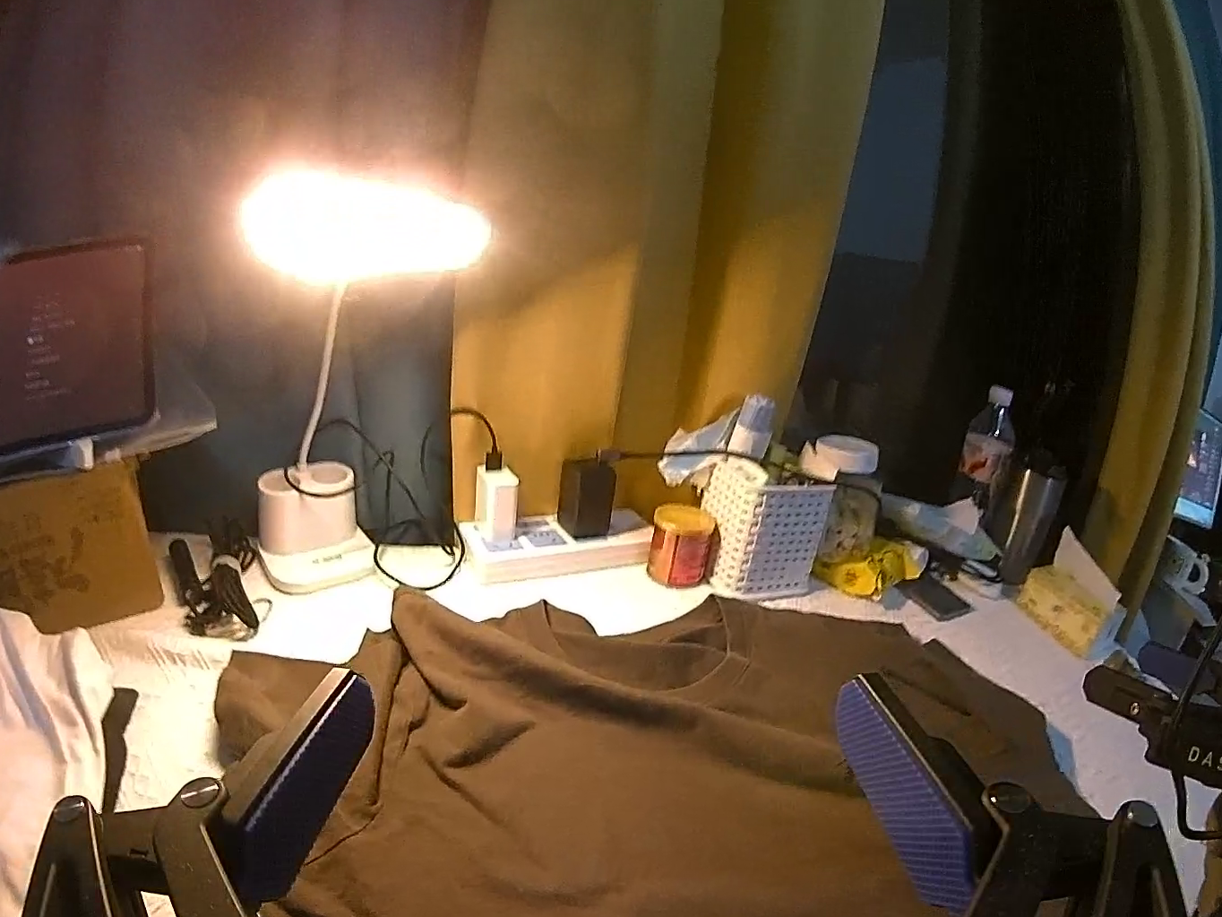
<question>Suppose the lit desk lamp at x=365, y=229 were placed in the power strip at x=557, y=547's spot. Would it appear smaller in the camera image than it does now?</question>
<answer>Yes.</answer>
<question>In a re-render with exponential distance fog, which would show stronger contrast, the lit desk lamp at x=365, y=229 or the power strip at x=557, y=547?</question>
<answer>The lit desk lamp.</answer>
